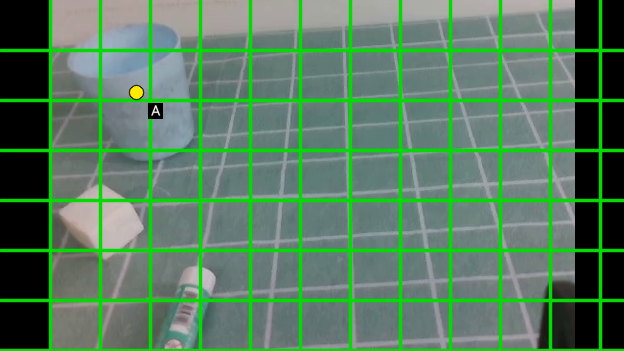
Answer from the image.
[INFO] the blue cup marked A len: 0.103 m
